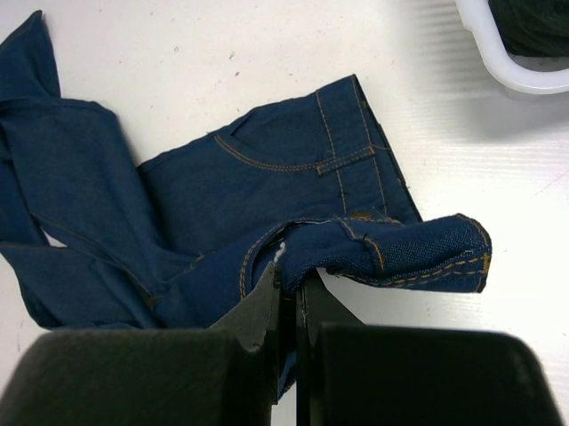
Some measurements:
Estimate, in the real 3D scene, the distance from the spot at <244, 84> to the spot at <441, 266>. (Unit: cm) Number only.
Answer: 34.5
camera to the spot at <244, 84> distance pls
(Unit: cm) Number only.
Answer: 39.9
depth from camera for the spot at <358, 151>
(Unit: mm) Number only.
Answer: 338
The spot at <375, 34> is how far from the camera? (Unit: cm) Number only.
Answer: 35.1
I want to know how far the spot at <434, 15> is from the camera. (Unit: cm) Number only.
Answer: 33.3
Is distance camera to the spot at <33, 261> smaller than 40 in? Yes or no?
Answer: yes
